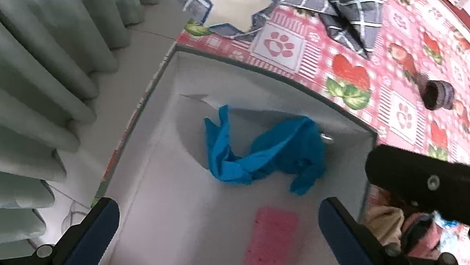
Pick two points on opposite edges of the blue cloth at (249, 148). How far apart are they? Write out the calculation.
Real size ≈ 12.3 cm
Edges: (205, 143), (325, 158)
Size in pixels = √((325 − 205)² + (158 − 143)²) = 121 px
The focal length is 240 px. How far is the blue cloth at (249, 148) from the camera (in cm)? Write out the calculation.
Distance = focal length × real size ÷ size in pixels = 240 × 12.3 ÷ 121 = 24.4 cm
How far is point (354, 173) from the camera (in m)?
0.200
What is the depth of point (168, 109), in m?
0.260
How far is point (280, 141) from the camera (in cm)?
22.2
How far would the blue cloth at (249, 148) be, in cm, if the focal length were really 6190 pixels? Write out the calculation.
Distance = focal length × real size ÷ size in pixels = 6190 × 12.3 ÷ 121 = 629.2 cm
